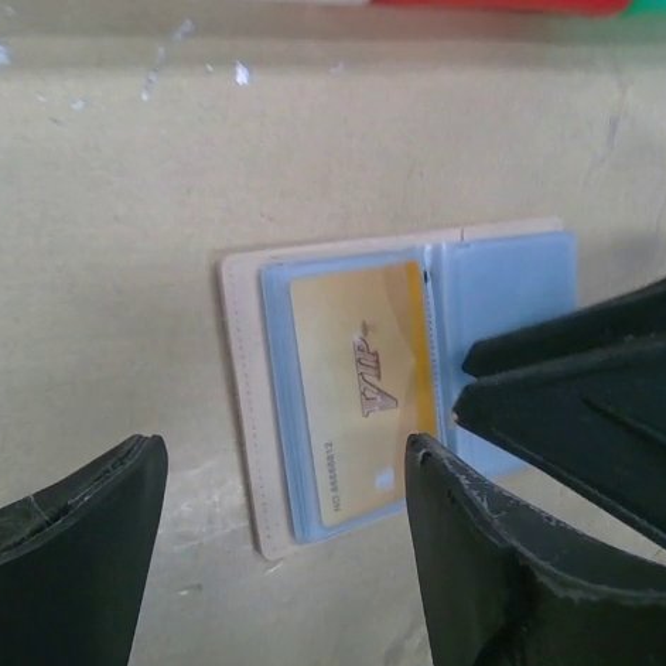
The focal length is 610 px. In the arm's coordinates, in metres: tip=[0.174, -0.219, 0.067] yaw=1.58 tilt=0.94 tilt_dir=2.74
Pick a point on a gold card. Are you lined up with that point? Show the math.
Gold card: at (357, 307)
Where the gripper would land if lowered vertically: (207, 422)
Error right in the image ≈ 0.048 m
Error up in the image ≈ 0.039 m
Image right, in the arm's axes = (cos(yaw), sin(yaw)) = (cos(1.58), sin(1.58)) = (-0.009, 1.000)
Image up, in the arm's axes = (-sin(yaw), cos(yaw)) = (-1.000, -0.009)
Move = error right × image right + error up × image up = 0.048 × (-0.009, 1.000) + 0.039 × (-1.000, -0.009) = (-0.039, 0.048) m
New position = tip + move = (0.174, -0.219) + (-0.039, 0.048) = (0.135, -0.171) m
Distance to move = √((-0.039)² + 0.048²) = 0.062 m
Lined up (within 0.02 m)? 0.062 ≥ 0.02, so no
